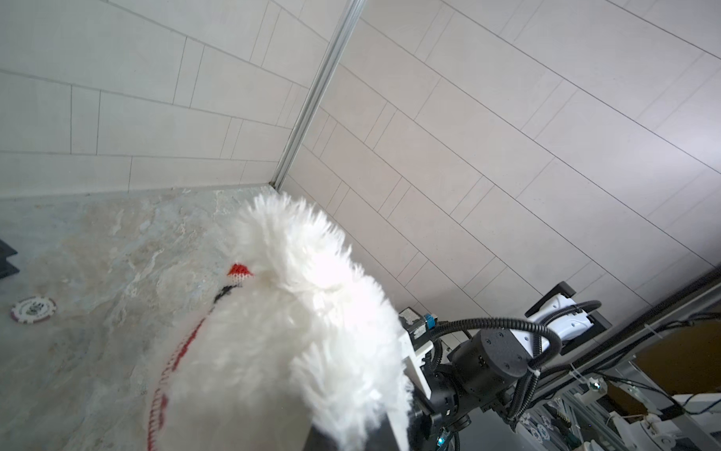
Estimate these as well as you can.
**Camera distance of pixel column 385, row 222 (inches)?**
33.6in.

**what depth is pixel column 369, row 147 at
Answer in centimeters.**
83.7cm.

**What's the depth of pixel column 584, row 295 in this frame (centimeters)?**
66.3cm.

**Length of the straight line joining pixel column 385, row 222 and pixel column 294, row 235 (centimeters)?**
77.3cm.

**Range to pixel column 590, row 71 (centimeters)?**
60.2cm.

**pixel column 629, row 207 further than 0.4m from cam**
Yes.

